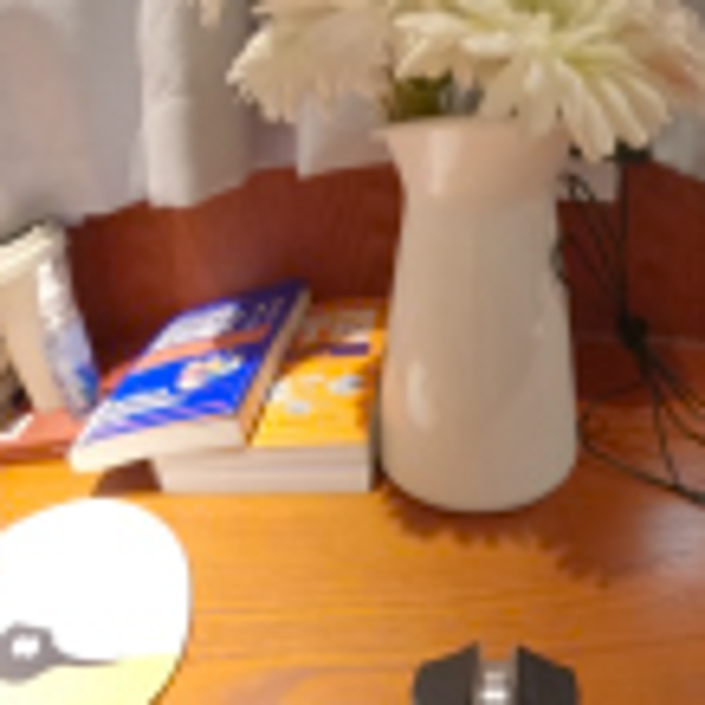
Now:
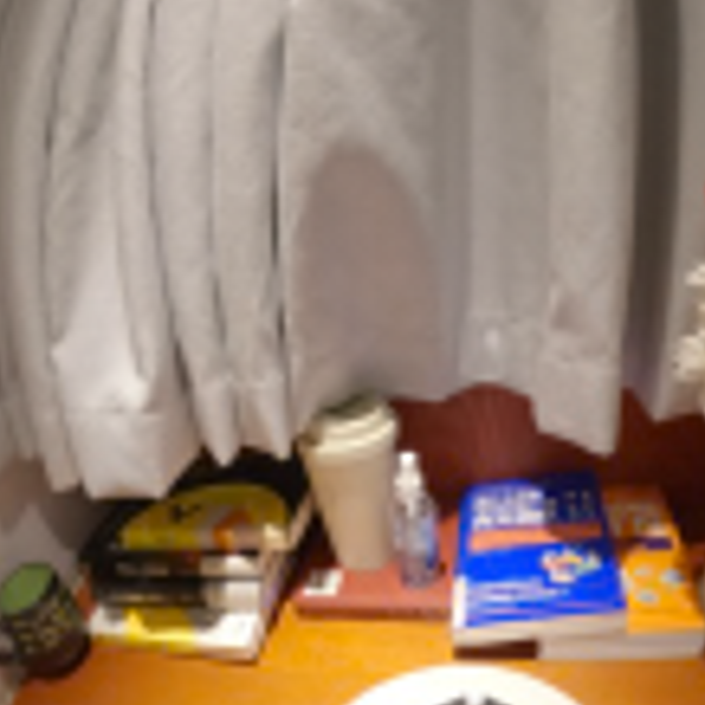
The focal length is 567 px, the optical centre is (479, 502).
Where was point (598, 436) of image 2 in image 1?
[175, 184]
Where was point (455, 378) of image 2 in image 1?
[125, 191]
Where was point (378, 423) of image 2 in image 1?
[31, 242]
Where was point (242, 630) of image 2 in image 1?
out of view
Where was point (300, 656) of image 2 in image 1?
out of view
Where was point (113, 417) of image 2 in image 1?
out of view
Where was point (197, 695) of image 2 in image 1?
out of view
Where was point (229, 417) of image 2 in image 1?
out of view
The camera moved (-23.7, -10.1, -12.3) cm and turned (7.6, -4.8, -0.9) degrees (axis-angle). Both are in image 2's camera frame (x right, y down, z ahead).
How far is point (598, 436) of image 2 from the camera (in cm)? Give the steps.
Match in image 1: (175, 184)
Lens distortion: too large to triangulate
Depth ≈ 41.0 cm
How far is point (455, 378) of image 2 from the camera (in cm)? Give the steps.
Match in image 1: (125, 191)
Lens distortion: too large to triangulate
Depth ≈ 52.6 cm
